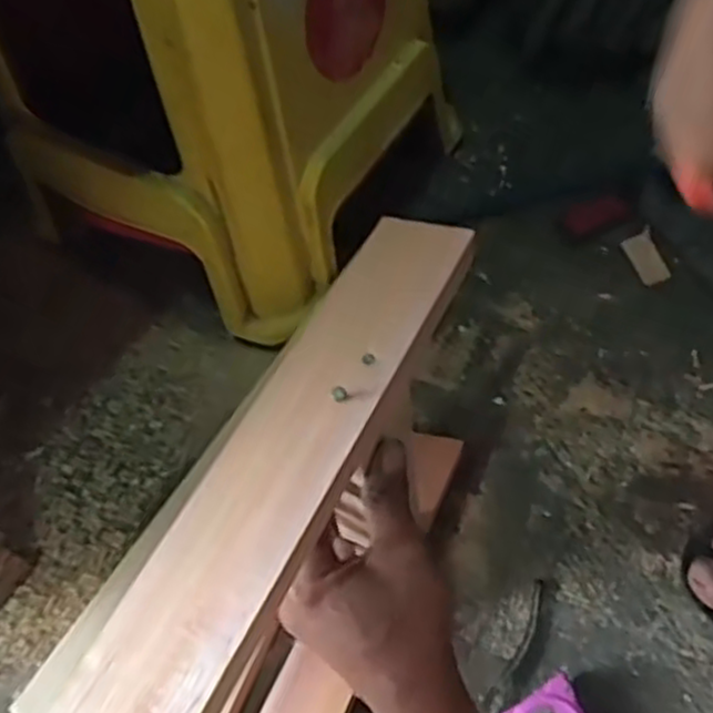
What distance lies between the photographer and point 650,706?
0.581m

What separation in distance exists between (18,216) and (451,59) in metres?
0.511

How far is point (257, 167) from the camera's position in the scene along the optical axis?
0.624 metres

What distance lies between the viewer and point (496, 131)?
89.2 centimetres

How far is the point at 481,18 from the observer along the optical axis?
3.162 ft

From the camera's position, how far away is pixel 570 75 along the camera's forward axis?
92.2 centimetres

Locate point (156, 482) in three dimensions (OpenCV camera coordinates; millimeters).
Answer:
(-164, 103, 705)

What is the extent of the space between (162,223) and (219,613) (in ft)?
1.348

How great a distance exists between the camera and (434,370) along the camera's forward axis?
0.739 meters

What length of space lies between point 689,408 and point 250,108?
0.463 m

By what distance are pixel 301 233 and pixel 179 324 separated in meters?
0.176

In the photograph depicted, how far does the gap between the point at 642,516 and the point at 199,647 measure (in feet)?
1.435

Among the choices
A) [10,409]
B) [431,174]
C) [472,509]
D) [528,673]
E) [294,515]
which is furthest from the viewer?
[431,174]

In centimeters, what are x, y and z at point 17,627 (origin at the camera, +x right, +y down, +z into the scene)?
(-25.2, 20.2, 65.5)

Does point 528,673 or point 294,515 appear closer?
point 294,515

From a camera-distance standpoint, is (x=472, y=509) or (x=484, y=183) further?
(x=484, y=183)

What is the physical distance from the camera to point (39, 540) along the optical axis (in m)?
0.685

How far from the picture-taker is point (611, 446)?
2.252ft

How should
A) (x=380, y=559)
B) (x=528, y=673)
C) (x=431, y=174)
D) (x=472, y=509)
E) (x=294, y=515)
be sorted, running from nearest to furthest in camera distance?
(x=294, y=515)
(x=380, y=559)
(x=528, y=673)
(x=472, y=509)
(x=431, y=174)

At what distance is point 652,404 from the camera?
0.704 metres

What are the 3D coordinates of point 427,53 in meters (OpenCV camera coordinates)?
(0.072, -0.299, 0.748)

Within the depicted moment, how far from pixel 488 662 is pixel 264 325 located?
346 millimetres
